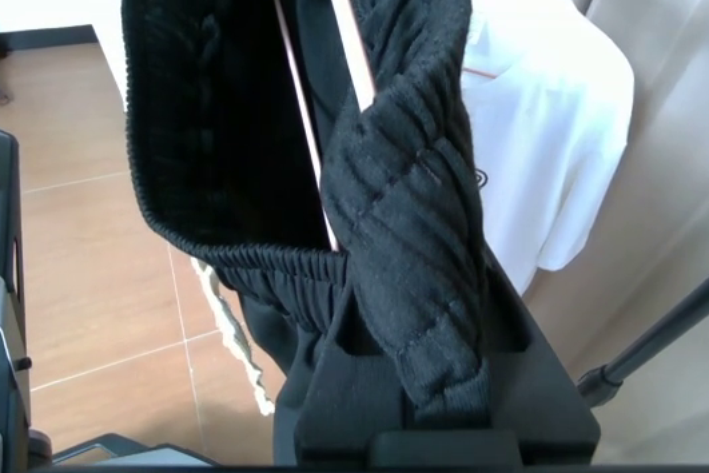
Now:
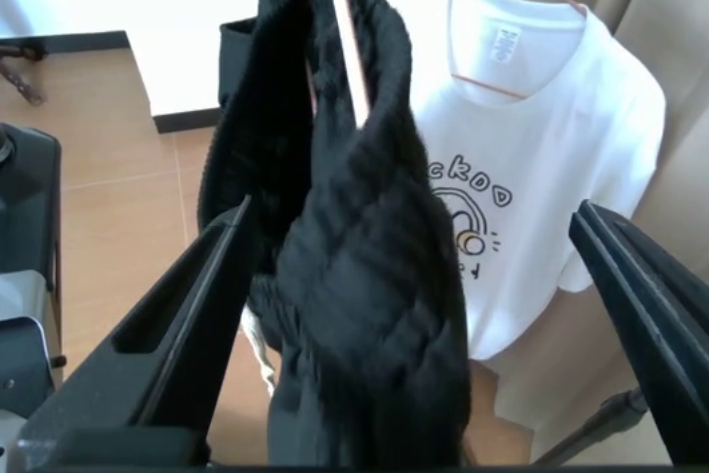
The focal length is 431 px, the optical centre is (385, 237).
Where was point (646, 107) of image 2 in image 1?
[614, 83]
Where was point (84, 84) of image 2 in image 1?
[54, 81]
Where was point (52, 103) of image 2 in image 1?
[20, 102]
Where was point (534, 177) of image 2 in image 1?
[509, 157]
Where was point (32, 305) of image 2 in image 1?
out of view
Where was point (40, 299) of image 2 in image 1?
out of view
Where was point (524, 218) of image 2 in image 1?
[501, 199]
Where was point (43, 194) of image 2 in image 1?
out of view
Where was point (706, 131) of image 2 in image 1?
[677, 104]
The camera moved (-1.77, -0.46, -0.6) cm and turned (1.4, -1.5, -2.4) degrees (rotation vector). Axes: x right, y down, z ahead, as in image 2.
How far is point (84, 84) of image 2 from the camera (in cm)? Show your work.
In image 1: (54, 81)
Lens distortion: too large to triangulate
Estimated depth ≈ 210.1 cm
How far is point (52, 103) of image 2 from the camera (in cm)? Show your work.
In image 1: (20, 102)
Lens distortion: too large to triangulate
Estimated depth ≈ 198.5 cm
